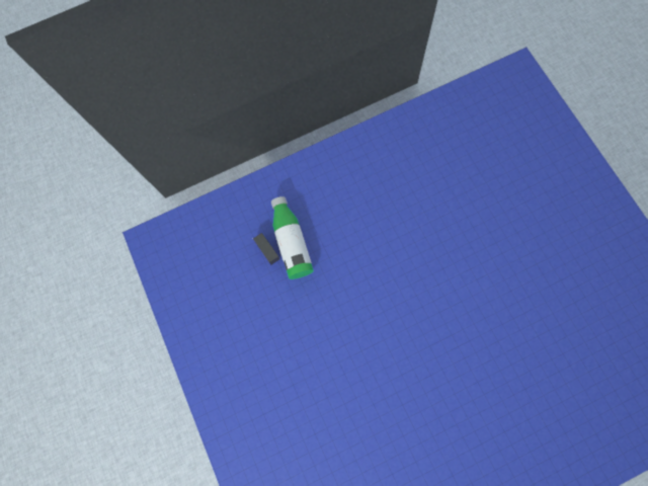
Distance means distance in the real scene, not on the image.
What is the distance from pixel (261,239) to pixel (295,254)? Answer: 8 cm
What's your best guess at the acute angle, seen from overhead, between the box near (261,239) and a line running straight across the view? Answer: 55°
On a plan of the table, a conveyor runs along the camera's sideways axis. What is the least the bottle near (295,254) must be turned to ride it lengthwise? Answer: 73°
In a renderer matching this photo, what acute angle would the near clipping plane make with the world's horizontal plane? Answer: 15°
